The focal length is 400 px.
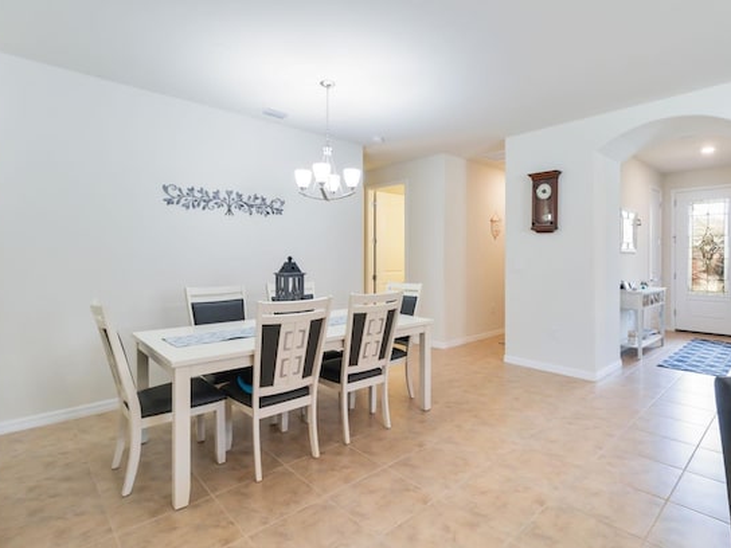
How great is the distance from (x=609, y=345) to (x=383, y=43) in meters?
3.71

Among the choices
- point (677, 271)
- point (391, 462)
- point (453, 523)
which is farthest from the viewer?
point (677, 271)

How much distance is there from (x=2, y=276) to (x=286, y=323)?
229 cm

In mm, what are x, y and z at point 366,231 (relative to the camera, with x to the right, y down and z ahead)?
(27, -654, 6225)

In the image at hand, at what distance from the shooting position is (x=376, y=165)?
6131 millimetres

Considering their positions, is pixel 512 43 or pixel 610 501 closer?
pixel 610 501

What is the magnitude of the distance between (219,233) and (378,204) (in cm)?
291

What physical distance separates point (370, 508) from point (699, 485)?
1.79 m

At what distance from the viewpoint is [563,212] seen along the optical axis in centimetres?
408

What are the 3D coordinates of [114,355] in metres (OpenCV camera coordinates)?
(-1.23, 0.40, 2.07)

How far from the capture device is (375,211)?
20.4 feet

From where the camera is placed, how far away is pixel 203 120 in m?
3.81

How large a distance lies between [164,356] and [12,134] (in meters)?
2.20

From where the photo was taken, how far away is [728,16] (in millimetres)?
2214

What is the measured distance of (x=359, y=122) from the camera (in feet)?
13.6

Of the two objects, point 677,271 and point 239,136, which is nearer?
point 239,136

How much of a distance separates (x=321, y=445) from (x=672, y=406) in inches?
112

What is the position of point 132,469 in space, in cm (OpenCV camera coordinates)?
(-119, 101, 215)

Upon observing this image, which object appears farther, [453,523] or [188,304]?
[188,304]

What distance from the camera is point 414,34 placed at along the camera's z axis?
2499 millimetres

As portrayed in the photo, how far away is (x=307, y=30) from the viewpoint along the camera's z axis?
2496mm

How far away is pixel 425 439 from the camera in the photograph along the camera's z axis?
2.70m

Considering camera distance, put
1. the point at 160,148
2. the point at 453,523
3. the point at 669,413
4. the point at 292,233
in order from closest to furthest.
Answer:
1. the point at 453,523
2. the point at 669,413
3. the point at 160,148
4. the point at 292,233
